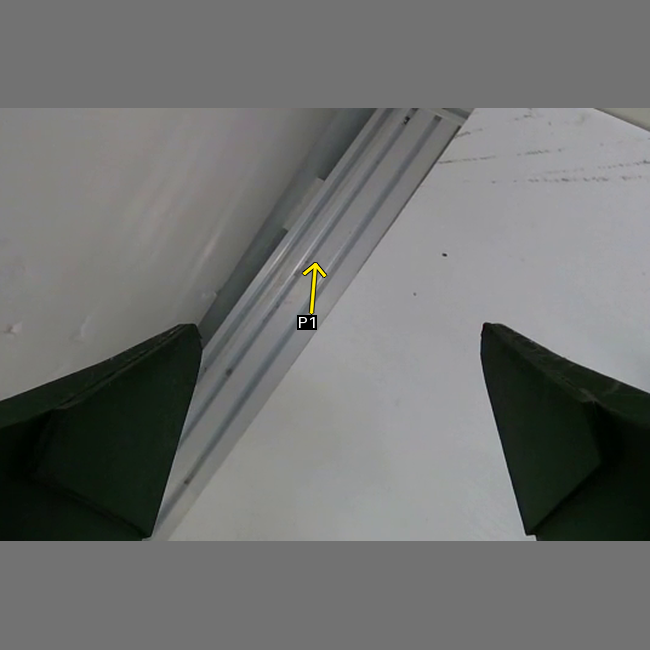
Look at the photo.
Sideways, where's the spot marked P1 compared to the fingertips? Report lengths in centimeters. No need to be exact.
3 cm left.
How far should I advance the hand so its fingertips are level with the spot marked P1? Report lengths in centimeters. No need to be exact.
About 25 cm.
